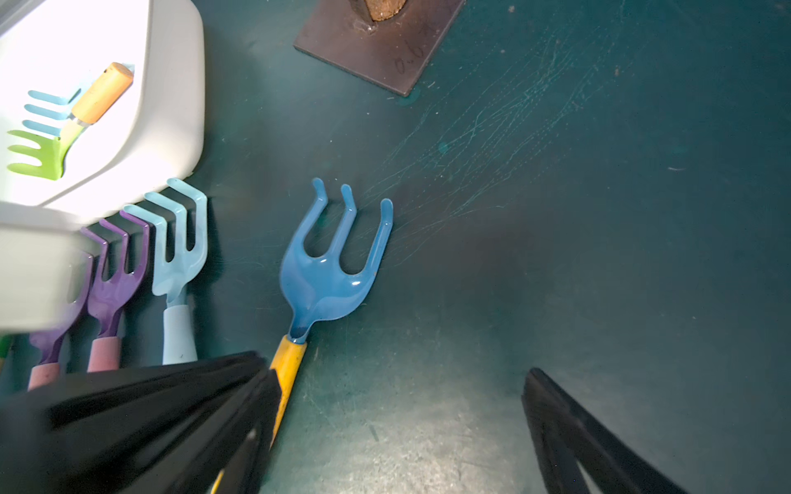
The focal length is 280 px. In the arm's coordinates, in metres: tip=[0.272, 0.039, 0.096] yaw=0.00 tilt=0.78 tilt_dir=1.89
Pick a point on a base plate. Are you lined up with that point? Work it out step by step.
Base plate: at (385, 50)
Where the gripper would land if lowered vertically: (437, 359)
Offset right in the image ≈ -0.037 m
Offset up in the image ≈ 0.238 m
Image right, in the arm's axes = (cos(yaw), sin(yaw)) = (cos(0.00), sin(0.00)) = (1.000, 0.000)
Image up, in the arm's axes = (-sin(yaw), cos(yaw)) = (0.000, 1.000)
Move = offset right · image right + offset up · image up = -0.037 · (1.000, 0.000) + 0.238 · (0.000, 1.000) = (-0.037, 0.238) m
New position = tip + move = (0.272, 0.039) + (-0.037, 0.238) = (0.235, 0.277) m
Length of the move = √((-0.037)² + 0.238²) = 0.241 m
Lined up (within 0.02 m)? 0.241 ≥ 0.02, so no
